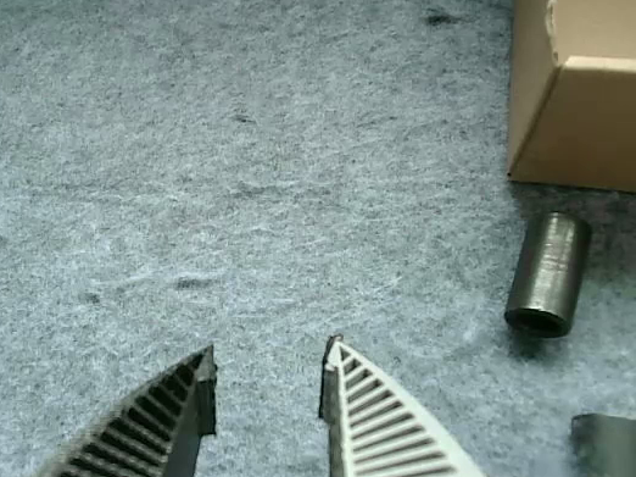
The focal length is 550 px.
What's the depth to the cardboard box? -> Approx. 14.7 centimetres
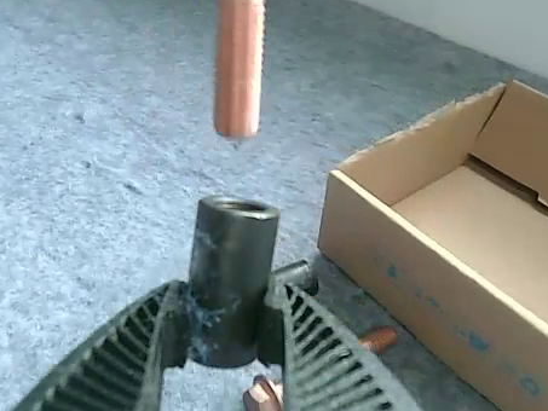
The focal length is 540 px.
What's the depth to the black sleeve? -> Approx. 10.9 centimetres
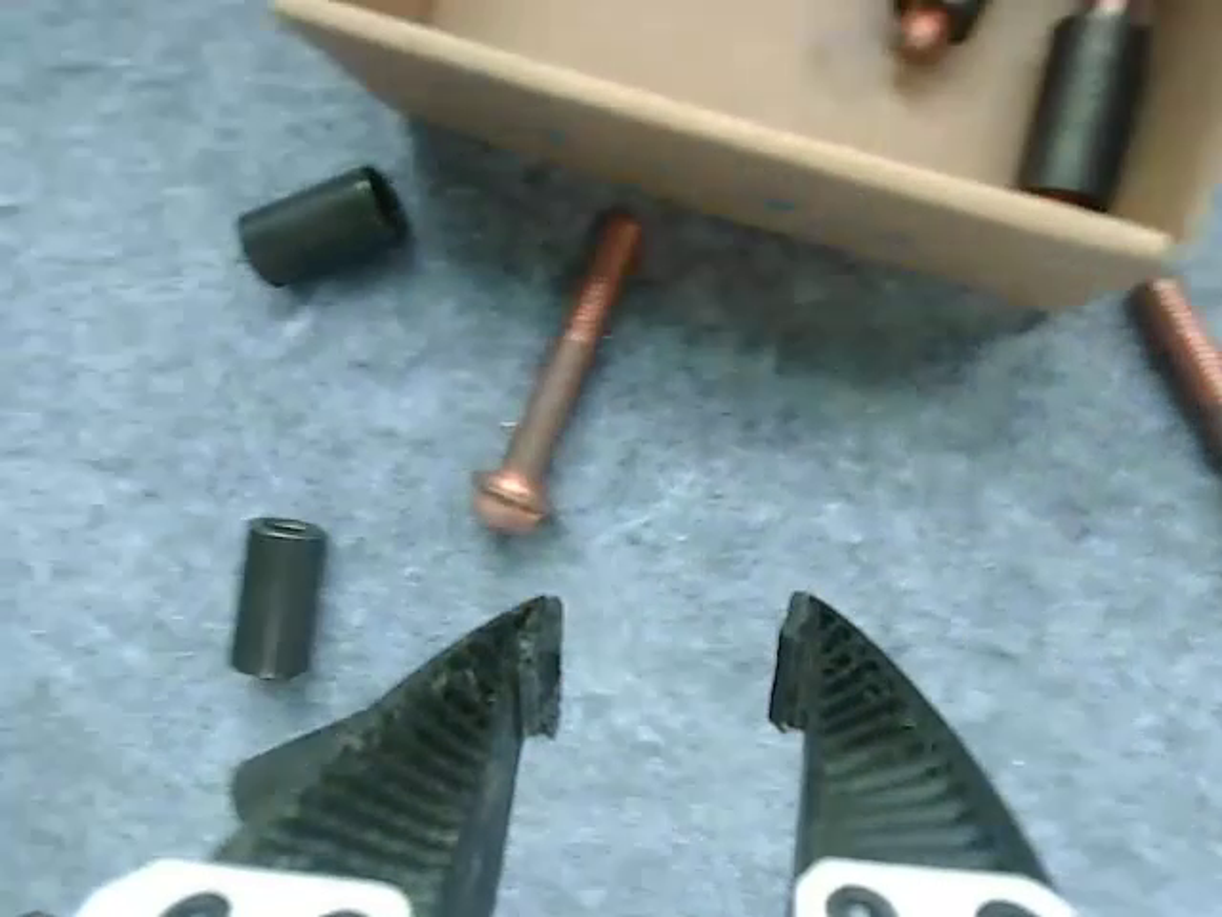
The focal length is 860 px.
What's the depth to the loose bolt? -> Approx. 18.8 centimetres
